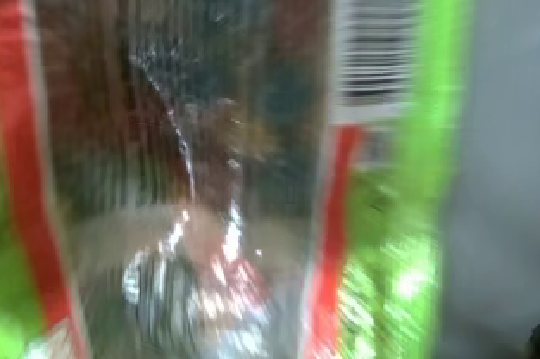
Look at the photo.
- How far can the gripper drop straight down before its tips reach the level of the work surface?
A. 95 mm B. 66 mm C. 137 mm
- B
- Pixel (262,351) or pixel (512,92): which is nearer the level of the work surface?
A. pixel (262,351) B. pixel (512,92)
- B
